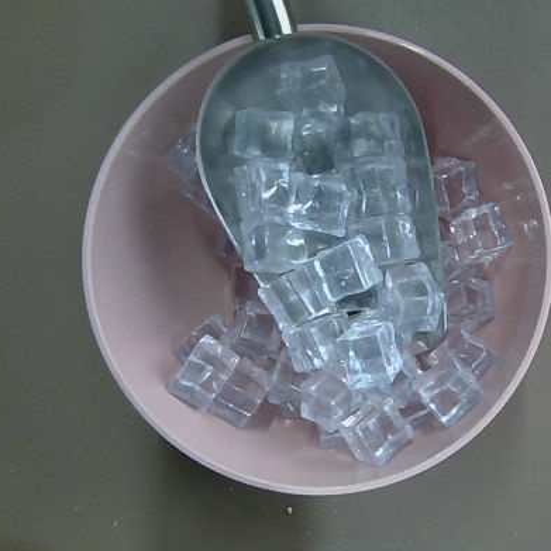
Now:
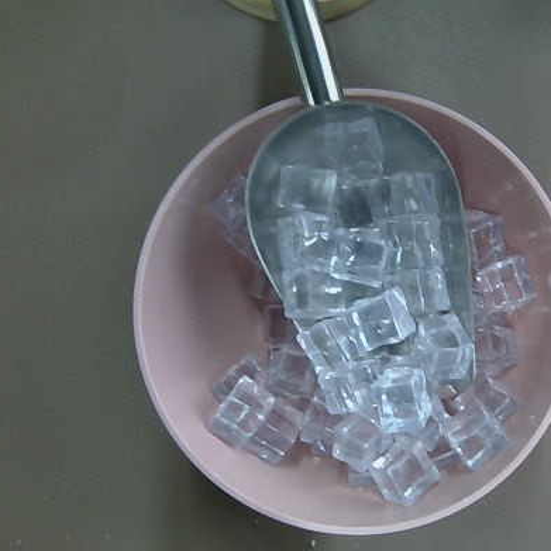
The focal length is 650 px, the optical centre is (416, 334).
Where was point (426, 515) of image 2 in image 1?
[397, 472]
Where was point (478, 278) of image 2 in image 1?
[451, 228]
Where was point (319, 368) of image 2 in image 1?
[282, 324]
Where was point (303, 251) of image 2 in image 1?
[261, 200]
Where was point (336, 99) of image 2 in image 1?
[288, 32]
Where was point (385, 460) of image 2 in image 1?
[355, 418]
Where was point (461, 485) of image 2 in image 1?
[435, 442]
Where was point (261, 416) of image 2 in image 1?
[224, 376]
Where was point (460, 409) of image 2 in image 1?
[433, 364]
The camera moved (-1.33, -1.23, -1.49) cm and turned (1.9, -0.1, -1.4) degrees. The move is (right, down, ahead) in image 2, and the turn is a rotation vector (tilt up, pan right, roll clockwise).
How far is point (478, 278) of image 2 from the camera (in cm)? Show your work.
Match in image 1: (451, 228)
Lens distortion: small
Corrected for the turn = (451, 228) rotated by (-1.9, 0.1, 1.4) degrees = (454, 251)
Shift in y = 251 - 278 = -27 px
Pixels from centre = 251 - 334 = -83 px
Depth = (focal length * move down - pixels from centre * move ahead) / shift = (650 * (-1.23) - (-83) * (-1.49)) / (-27) = (-799.5 - 123.67) / (-27) = -923.17 / (-27) = 34.2 cm
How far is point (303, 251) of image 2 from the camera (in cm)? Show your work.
Match in image 1: (261, 200)
Lens distortion: small
Corrected for the turn = (261, 200) rotated by (-1.9, 0.1, 1.4) degrees = (266, 219)
Shift in x = 266 - 303 = -37 px
Pixels from centre = 266 - 416 = -150 px
Depth = (focal length * move right - pixels from centre * move ahead) / shift = (650 * (-1.33) - (-150) * (-1.49)) / (-37) = (-864.5 - 223.5) / (-37) = -1088 / (-37) = 29.4 cm
